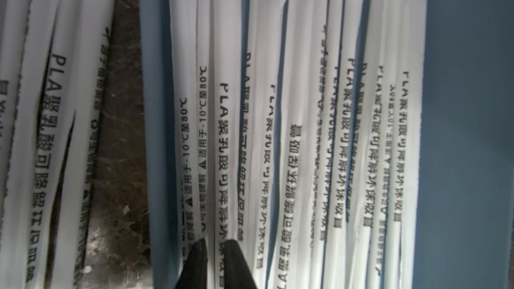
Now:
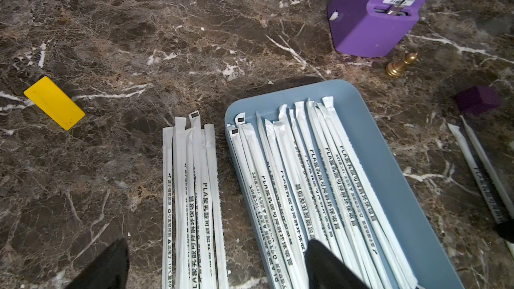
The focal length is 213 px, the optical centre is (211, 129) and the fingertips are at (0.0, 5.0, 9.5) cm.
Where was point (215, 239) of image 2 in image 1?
[62, 199]
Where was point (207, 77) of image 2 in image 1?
out of view
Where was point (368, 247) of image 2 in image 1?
[369, 263]
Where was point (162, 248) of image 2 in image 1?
out of view
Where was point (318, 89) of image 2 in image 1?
out of view
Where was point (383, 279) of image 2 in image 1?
out of view
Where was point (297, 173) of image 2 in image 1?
[304, 102]
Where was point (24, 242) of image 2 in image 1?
out of view
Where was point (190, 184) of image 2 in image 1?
[1, 46]
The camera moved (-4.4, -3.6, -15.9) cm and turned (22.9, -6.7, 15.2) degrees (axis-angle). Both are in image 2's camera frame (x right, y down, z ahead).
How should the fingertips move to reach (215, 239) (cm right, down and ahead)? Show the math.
Same point in image 1: (62, 199)
Lens distortion: small
Without the rotation = (62, 199) rotated by (-22.9, 6.7, -15.2) degrees = (100, 349)
Disparity in x = 100 - 215 = -115 px
Pixels from centre = 100 - 211 = -111 px
Depth = (focal length * move right - pixels from centre * move ahead) / disparity = (213 * (-4.4) - (-111) * (-15.9)) / (-115) = (-937.2 - 1764.9) / (-115) = -2702.1 / (-115) = 23.5 cm
Right of the camera ≈ 0.5 cm
Down from the camera ≈ 11.4 cm
Offset = (right, down, depth) - fingertips = (0.5, 11.4, 23.5) - (0.0, 5.0, 9.5) = (0.5, 6.4, 14.0) cm
Would the fingertips close on that exact spot? no
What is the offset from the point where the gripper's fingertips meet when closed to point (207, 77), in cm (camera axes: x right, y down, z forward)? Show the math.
Same point in image 1: out of view, so can't triangulate
Depth by eye ≈ 31.1 cm
Right of the camera ≈ -0.7 cm
Down from the camera ≈ -7.1 cm
Offset = (right, down, depth) - fingertips = (-0.7, -7.1, 31.1) - (0.0, 5.0, 9.5) = (-0.7, -12.1, 21.6) cm
Would the fingertips close on that exact spot? no
